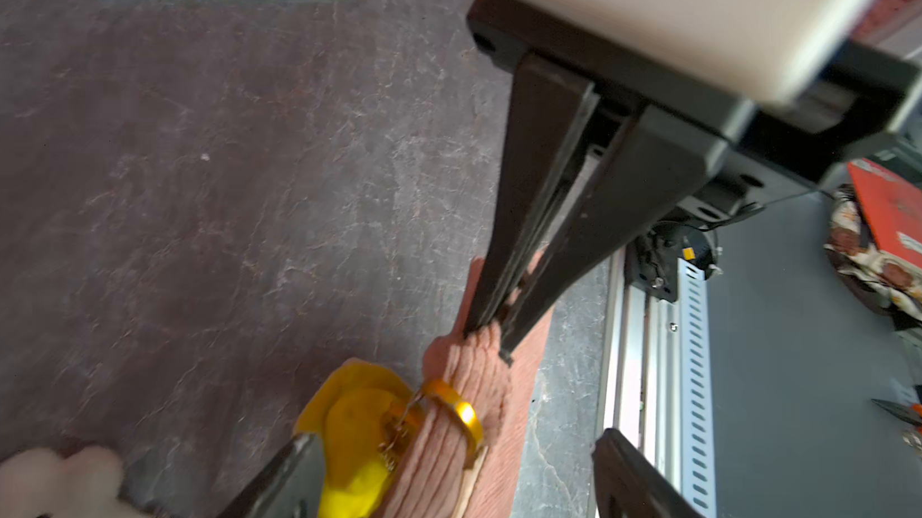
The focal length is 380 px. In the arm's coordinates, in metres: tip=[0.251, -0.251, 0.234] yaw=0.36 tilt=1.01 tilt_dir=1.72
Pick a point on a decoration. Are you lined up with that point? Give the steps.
Decoration: pixel (41, 512)
Spot straight below the gripper: (451, 448)
Gap right in the image: about -0.173 m
Gap up in the image: about -0.027 m
Image right, in the arm's axes = (cos(yaw), sin(yaw)) = (cos(0.36), sin(0.36)) = (0.936, 0.352)
Image up, in the arm's axes = (-sin(yaw), cos(yaw)) = (-0.352, 0.936)
Move = gap right * image right + gap up * image up = -0.173 * (0.936, 0.352) + (-0.027) * (-0.352, 0.936) = (-0.152, -0.086) m
Target = tip + move = (0.251, -0.251) + (-0.152, -0.086) = (0.099, -0.337) m
Distance to move = sqrt((-0.152)^2 + (-0.086)^2) = 0.175 m
Lined up (within 0.02 m)? 0.175 >= 0.02, so no
